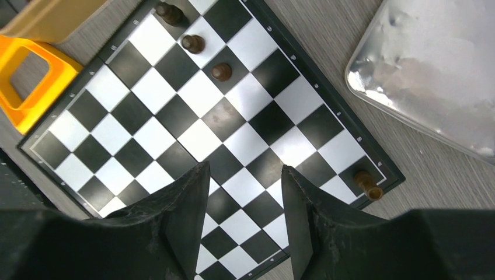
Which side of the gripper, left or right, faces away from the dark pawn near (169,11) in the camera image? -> right
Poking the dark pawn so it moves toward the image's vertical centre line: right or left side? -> left
